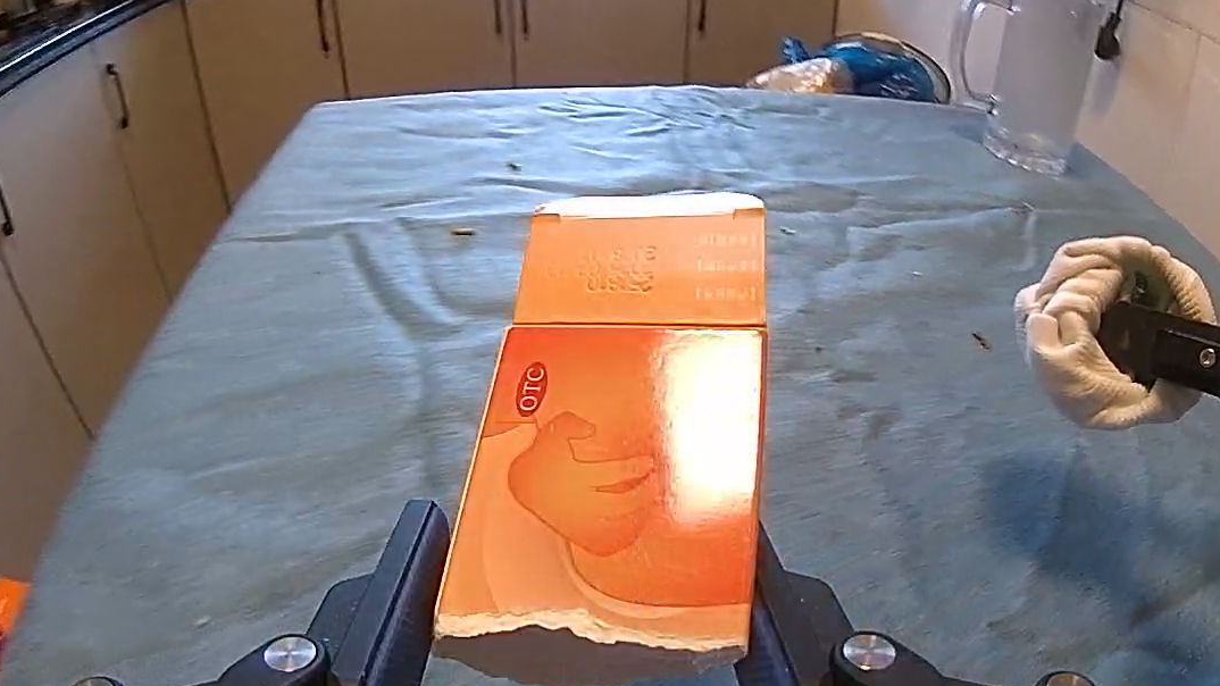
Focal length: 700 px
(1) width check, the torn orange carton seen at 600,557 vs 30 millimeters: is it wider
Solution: Yes.
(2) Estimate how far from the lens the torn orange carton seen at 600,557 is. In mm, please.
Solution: 98 millimeters.
